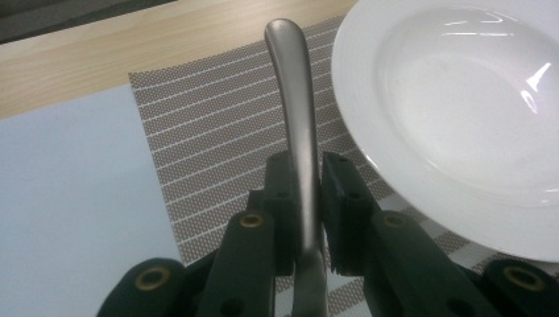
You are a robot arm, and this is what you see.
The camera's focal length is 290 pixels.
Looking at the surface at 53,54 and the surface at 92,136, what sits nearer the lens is the surface at 92,136.
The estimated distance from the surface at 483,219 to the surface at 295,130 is 4.6 in.
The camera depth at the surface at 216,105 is 7.9 in.
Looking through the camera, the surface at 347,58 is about 7.1 in away.
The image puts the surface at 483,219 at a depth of 5.7 in.
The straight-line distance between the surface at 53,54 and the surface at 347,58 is 9.5 in.
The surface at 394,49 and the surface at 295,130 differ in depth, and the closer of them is the surface at 295,130.
